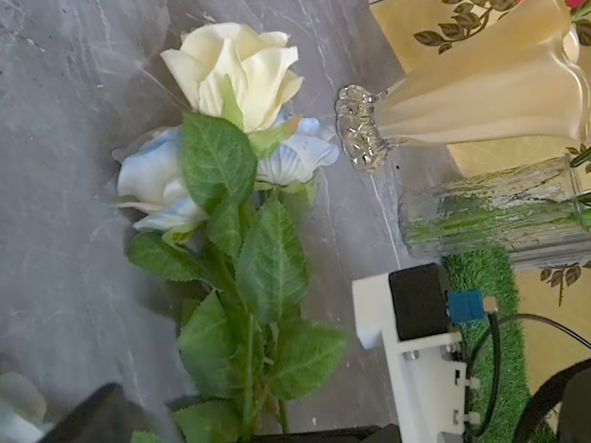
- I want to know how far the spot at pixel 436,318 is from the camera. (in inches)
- Roughly 8.9 in.
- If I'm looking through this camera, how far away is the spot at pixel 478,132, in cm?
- The depth is 41.9 cm.
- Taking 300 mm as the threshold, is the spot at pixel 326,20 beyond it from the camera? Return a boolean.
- True
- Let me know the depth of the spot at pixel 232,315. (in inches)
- 11.2 in or so.
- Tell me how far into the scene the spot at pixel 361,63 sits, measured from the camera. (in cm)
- The spot at pixel 361,63 sits about 56.0 cm away.
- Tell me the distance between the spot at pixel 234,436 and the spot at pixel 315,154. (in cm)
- Looks like 16.4 cm.
